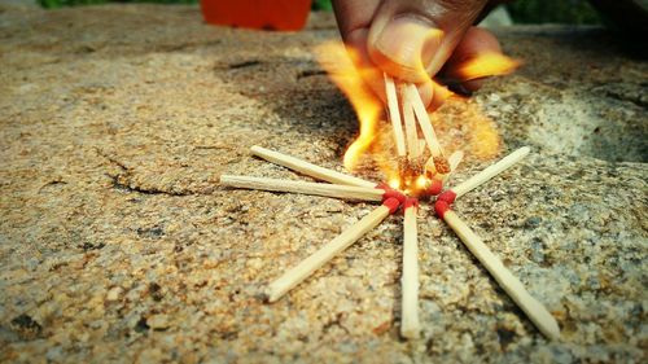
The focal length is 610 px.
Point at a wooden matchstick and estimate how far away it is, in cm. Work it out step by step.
Position in the image: (305, 188)
Endpoints: (220, 179), (384, 194)
Size in the image = √((384 − 220)² + (194 − 179)²) = 165 px
Physical size ≈ 4.0 cm
Distance = focal length × physical size / size in the image = 610 × 4.0 / 165 = 14.8 cm
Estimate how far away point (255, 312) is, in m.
0.12
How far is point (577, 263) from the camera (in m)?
0.13
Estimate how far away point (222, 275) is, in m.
0.13
